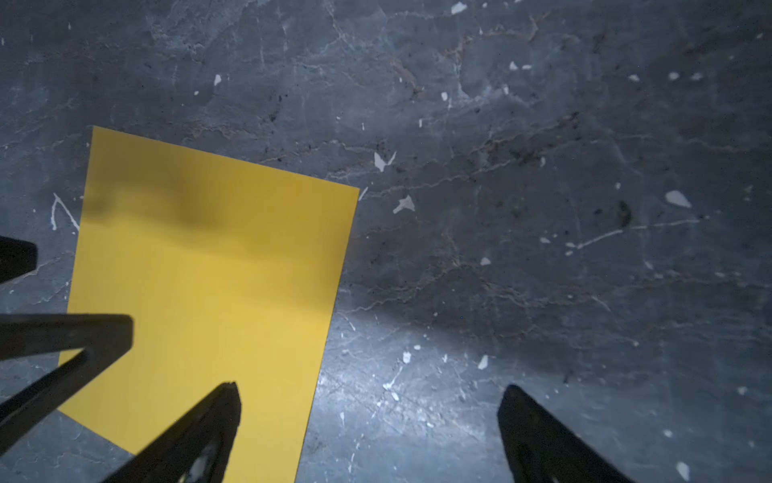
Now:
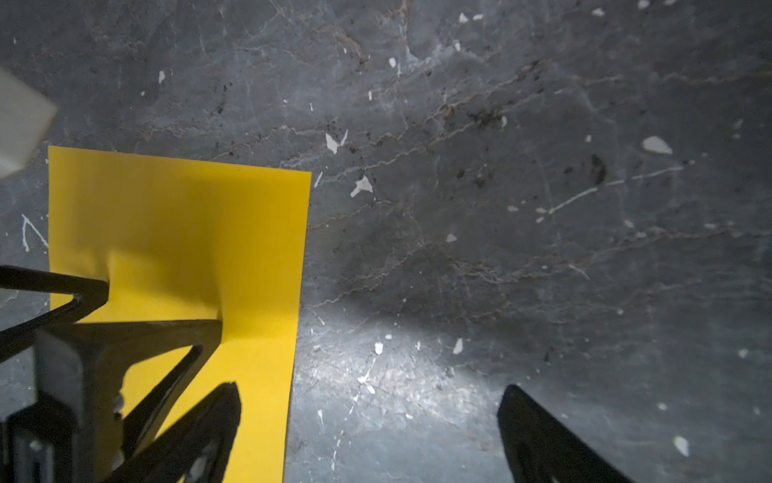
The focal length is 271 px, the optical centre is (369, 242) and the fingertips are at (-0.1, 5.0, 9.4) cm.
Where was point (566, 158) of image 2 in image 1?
[596, 201]
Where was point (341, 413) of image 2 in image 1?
[363, 417]
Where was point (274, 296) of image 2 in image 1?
[309, 299]
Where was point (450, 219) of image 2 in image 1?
[486, 243]
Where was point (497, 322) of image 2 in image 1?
[522, 342]
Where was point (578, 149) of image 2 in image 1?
[608, 194]
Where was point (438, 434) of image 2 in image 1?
[457, 444]
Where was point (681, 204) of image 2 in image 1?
[696, 252]
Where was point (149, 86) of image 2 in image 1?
[204, 87]
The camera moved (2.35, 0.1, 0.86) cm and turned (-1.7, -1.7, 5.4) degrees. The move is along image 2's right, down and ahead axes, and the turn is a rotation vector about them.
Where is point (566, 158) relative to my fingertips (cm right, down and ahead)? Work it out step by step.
Match in image 1: (596, 201)
Lens distortion: small
With the camera's turn undone = (596, 201) rotated by (1.7, 1.7, -5.4) degrees = (606, 169)
Disparity in x = 606 - 566 = 40 px
Pixels from centre = 606 - 369 = 237 px
Depth = (focal length × move right - pixels from centre × move ahead) / disparity = (271 × 2.35 - 237 × 0.86) / 40 = (636.85 - 203.82) / 40 = 433.03 / 40 = 10.8 cm
Right of the camera ≈ 7.9 cm
Down from the camera ≈ -3.1 cm
Offset = (right, down, depth) - fingertips = (7.9, -3.1, 10.8) - (-0.1, 5.0, 9.4) = (8.0, -8.1, 1.4) cm
If I closed now, would that point be between the fingertips? no
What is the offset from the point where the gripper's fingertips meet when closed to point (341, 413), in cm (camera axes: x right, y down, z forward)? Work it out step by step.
Match in image 1: (363, 417)
Lens distortion: small
With the camera's turn undone = (363, 417) rotated by (1.7, 1.7, -5.4) degrees = (387, 405)
Disparity in x = 387 - 341 = 46 px
Pixels from centre = 387 - 369 = 18 px
Depth = (focal length × move right - pixels from centre × move ahead) / disparity = (271 × 2.35 - 18 × 0.86) / 46 = (636.85 - 15.48) / 46 = 621.37 / 46 = 13.5 cm
Right of the camera ≈ -1.4 cm
Down from the camera ≈ 8.0 cm
Offset = (right, down, depth) - fingertips = (-1.4, 8.0, 13.5) - (-0.1, 5.0, 9.4) = (-1.3, 3.0, 4.1) cm
If I closed now, would that point be between the fingertips? no
